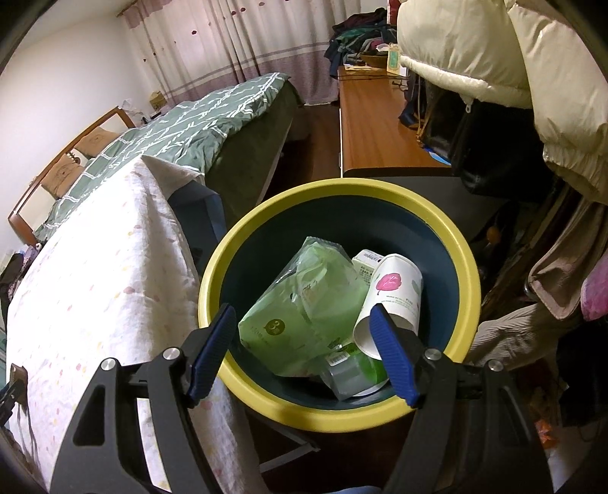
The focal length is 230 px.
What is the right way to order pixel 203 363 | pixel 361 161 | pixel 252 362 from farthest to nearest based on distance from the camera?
1. pixel 361 161
2. pixel 252 362
3. pixel 203 363

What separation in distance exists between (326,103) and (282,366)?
284.6 centimetres

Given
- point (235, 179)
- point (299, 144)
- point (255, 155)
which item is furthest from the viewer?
point (299, 144)

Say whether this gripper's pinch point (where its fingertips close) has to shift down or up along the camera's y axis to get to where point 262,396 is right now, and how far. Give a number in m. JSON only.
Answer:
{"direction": "down", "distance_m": 0.058}

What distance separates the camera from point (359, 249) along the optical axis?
0.281 m

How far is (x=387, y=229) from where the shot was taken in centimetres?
24.9

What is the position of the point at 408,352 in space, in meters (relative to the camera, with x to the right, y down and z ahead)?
(0.039, 0.038, 0.073)

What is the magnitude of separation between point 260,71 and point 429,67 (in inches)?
107.48

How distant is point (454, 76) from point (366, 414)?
0.306 metres

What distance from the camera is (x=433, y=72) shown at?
183 mm

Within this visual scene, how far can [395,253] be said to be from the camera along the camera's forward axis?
0.256 metres

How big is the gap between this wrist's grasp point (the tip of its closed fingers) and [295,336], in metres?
0.069

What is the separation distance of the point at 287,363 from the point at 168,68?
3.521m

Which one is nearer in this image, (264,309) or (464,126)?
(264,309)

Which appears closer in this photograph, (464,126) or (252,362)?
(252,362)

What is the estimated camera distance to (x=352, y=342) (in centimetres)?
20.0

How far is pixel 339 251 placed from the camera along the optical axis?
0.732ft

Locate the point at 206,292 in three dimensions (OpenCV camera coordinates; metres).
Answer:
(-0.082, 0.038, 0.188)

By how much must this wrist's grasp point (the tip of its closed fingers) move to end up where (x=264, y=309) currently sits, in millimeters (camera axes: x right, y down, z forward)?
(-30, 11, 49)

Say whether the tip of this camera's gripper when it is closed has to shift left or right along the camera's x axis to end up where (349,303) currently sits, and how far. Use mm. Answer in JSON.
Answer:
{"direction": "right", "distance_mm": 41}

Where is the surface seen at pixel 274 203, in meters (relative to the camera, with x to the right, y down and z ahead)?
(-0.029, -0.049, 0.246)

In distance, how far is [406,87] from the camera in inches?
32.33

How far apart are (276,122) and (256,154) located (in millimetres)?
413

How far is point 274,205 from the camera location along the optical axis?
24.7 cm

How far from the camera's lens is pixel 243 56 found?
1.970m

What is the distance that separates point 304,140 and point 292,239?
1903mm

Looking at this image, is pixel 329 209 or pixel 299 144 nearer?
pixel 329 209
